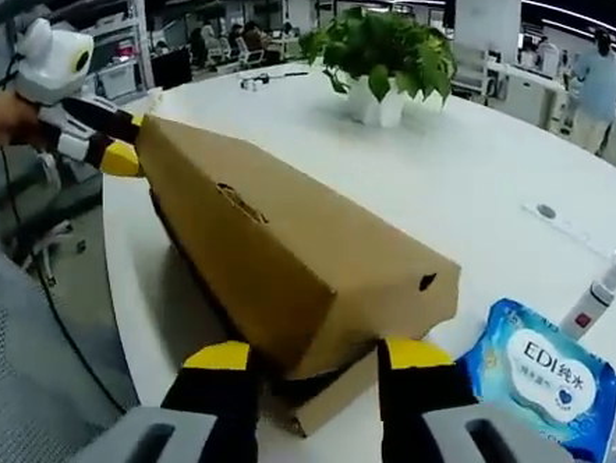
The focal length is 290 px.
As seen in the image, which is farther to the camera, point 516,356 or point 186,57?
point 186,57

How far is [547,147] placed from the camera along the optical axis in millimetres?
592

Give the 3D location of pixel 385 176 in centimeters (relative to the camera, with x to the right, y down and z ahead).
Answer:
(13.0, -9.2, 47.5)

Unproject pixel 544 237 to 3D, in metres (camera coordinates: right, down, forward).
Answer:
(0.347, 0.016, 0.331)

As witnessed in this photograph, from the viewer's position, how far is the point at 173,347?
24.8 centimetres

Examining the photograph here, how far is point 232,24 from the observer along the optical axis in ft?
16.915

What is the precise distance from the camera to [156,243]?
36.8 cm

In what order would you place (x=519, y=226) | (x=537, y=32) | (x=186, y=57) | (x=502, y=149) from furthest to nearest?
1. (x=537, y=32)
2. (x=186, y=57)
3. (x=502, y=149)
4. (x=519, y=226)

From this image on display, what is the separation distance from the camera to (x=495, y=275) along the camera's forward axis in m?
0.294

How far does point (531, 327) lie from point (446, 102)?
0.890 metres

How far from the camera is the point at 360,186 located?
455mm

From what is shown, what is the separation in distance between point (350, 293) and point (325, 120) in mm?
691

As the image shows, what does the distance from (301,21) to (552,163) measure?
668.3cm

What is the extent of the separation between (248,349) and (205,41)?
6773 millimetres

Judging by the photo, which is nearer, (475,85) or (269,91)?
(269,91)

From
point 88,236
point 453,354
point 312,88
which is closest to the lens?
point 453,354

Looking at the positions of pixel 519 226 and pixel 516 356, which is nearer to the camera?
pixel 516 356

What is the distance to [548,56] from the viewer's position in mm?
2877

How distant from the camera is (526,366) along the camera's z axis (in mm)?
169

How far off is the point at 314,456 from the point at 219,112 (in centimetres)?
90.3

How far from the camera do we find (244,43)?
4.709 m

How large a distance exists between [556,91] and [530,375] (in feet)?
10.692

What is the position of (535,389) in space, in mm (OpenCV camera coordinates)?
(172, 127, 150)
